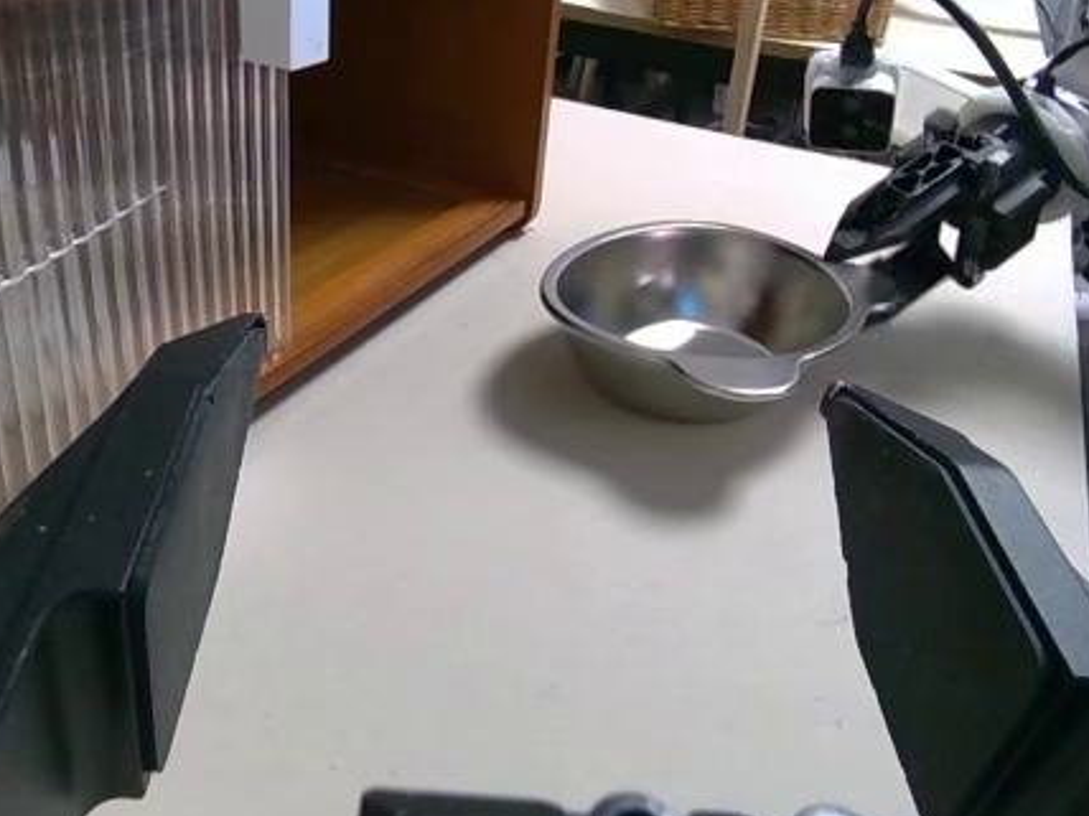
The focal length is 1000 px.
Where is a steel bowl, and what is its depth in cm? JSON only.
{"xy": [695, 321], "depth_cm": 44.0}
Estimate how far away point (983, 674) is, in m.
0.08
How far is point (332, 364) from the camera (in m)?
0.39
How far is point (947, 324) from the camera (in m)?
0.46
